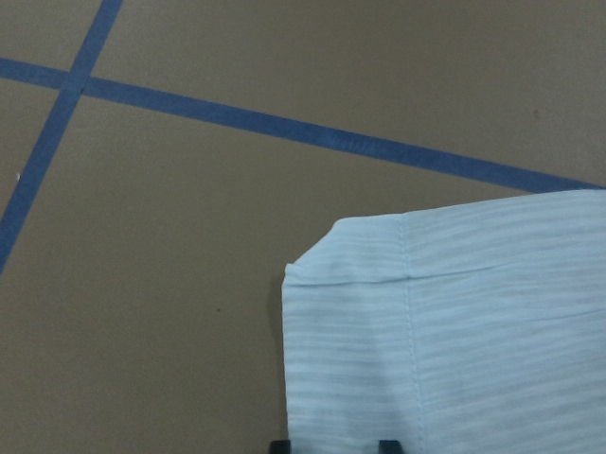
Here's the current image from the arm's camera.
depth at point [333, 245] (meters) = 0.175
depth at point [52, 271] (meters) = 0.178
depth at point [167, 61] (meters) = 0.204
depth at point [171, 86] (meters) = 0.201
depth at point [387, 71] (meters) = 0.201
